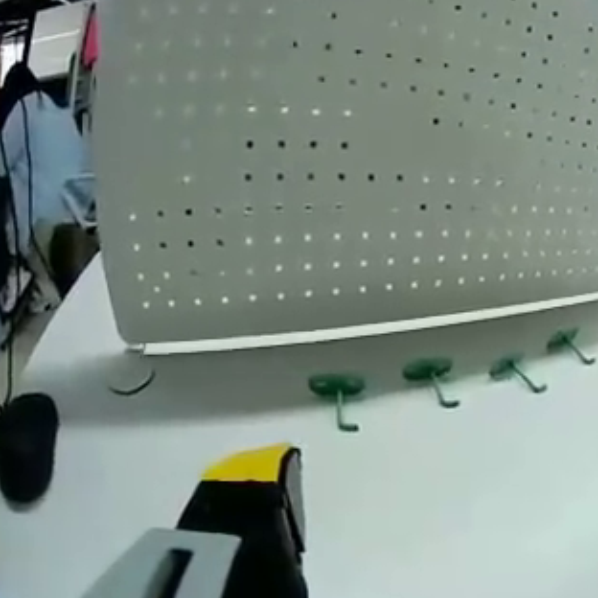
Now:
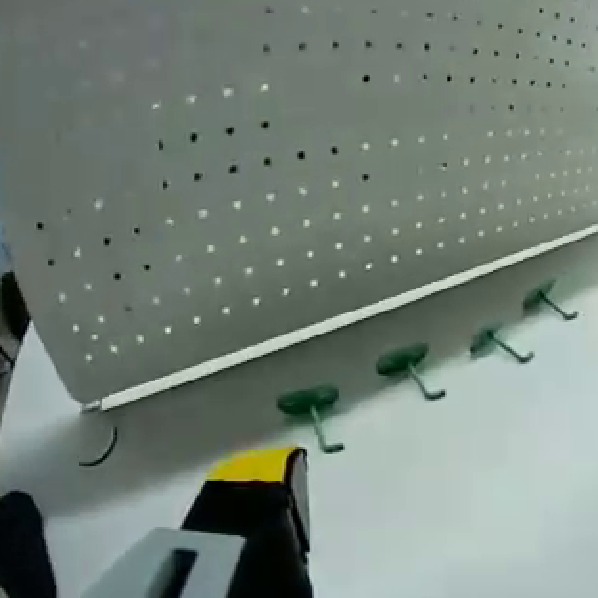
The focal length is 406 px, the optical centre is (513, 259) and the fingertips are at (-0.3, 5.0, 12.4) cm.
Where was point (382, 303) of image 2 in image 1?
[418, 321]
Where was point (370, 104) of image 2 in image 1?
[436, 143]
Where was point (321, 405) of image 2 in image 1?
[347, 391]
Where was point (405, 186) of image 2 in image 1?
[456, 221]
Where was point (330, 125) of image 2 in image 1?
[398, 155]
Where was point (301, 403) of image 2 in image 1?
[330, 386]
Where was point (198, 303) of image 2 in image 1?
[257, 284]
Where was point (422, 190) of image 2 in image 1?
[471, 227]
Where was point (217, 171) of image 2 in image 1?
[295, 176]
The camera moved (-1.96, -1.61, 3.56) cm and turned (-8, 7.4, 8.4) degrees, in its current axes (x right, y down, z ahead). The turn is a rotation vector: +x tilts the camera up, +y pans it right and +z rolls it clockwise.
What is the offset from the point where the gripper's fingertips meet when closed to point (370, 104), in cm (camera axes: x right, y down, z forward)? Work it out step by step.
Match in image 1: (436, 143)
Lens distortion: too large to triangulate
Estimated depth ≈ 27.5 cm
Right of the camera ≈ -10.6 cm
Down from the camera ≈ -11.6 cm
From the fingertips = (right, down, depth) − fingertips = (-10.6, -11.6, 27.5) − (-0.3, 5.0, 12.4) = (-10.3, -16.6, 15.1) cm
If I closed now, would that point be between the fingertips? no
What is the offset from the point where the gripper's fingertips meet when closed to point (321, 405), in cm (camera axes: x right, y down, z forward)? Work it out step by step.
Match in image 1: (347, 391)
Lens distortion: large, but it mostly cancels out here
Without the rotation = (347, 391) rotated by (8, -7.4, -8.4) degrees = (308, 363)
Disparity in y = 363 − 405 = -42 px
Pixels from centre = 363 − 259 = 104 px
Depth = (focal length × move down − pixels from centre × move ahead) / disparity = (406 × (-1.61) − 104 × 3.56) / (-42) = (-653.66 − 370.24) / (-42) = -1023.9 / (-42) = 24.4 cm
Right of the camera ≈ -13.2 cm
Down from the camera ≈ 9.9 cm
From the fingertips = (right, down, depth) − fingertips = (-13.2, 9.9, 24.4) − (-0.3, 5.0, 12.4) = (-12.9, 4.9, 12.0) cm
If I closed now, would that point be between the fingertips? no
